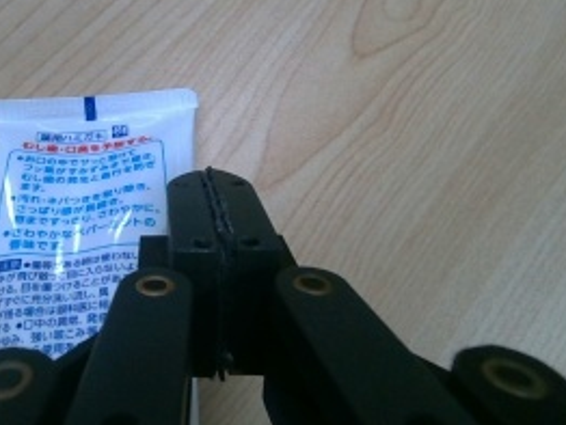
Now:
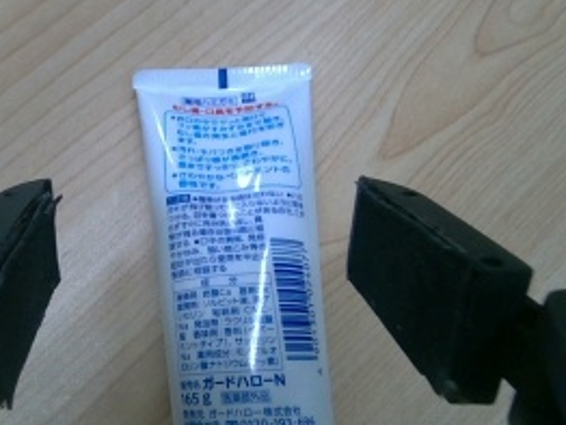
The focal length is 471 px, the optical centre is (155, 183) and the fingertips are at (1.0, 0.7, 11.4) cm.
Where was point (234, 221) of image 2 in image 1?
[73, 294]
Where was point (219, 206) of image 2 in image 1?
[57, 273]
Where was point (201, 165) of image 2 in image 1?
[46, 218]
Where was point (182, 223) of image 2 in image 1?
[6, 299]
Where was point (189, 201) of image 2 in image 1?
[18, 269]
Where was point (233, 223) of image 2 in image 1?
[71, 298]
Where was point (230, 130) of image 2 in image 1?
[91, 172]
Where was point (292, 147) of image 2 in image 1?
[161, 193]
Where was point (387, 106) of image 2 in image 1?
[261, 125]
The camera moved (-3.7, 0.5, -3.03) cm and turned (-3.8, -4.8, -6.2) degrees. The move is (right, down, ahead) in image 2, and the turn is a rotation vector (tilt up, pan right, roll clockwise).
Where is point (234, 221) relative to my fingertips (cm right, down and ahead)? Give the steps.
Same point in image 1: (73, 294)
Lens distortion: small
Corrected for the turn = (73, 294) rotated by (3.8, 4.8, 6.2) degrees = (104, 253)
Disparity in x = 104 − 234 = -130 px
Pixels from centre = 104 − 155 = -51 px
Depth = (focal length × move right − pixels from centre × move ahead) ÷ disparity = (471 × (-3.7) − (-51) × (-3.03)) ÷ (-130) = (-1742.7 − 154.53) ÷ (-130) = -1897.23 ÷ (-130) = 14.6 cm
Right of the camera = (x − centre x) × depth ÷ focal length = (234 − 155) × 14.6 ÷ 471 = 2.4 cm
Down from the camera = (y − centre y) × depth ÷ focal length = (221 − 183) × 14.6 ÷ 471 = 1.2 cm
Offset = (right, down, depth) − fingertips = (2.4, 1.2, 14.6) − (1.0, 0.7, 11.4) = (1.4, 0.5, 3.2) cm
If I closed now, would that point be between the fingertips? no
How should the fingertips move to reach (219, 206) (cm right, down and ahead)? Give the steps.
Same point in image 1: (57, 273)
Lens distortion: small
Corrected for the turn = (57, 273) rotated by (3.8, 4.8, 6.2) degrees = (91, 231)
Disparity in x = 91 − 219 = -128 px
Pixels from centre = 91 − 155 = -64 px
Depth = (focal length × move right − pixels from centre × move ahead) ÷ disparity = (471 × (-3.7) − (-64) × (-3.03)) ÷ (-128) = (-1742.7 − 193.92) ÷ (-128) = -1936.62 ÷ (-128) = 15.1 cm
Right of the camera = (x − centre x) × depth ÷ focal length = (219 − 155) × 15.1 ÷ 471 = 2.1 cm
Down from the camera = (y − centre y) × depth ÷ focal length = (206 − 183) × 15.1 ÷ 471 = 0.7 cm
Offset = (right, down, depth) − fingertips = (2.1, 0.7, 15.1) − (1.0, 0.7, 11.4) = (1.1, 0.0, 3.7) cm
If I closed now, would that point be between the fingertips? no
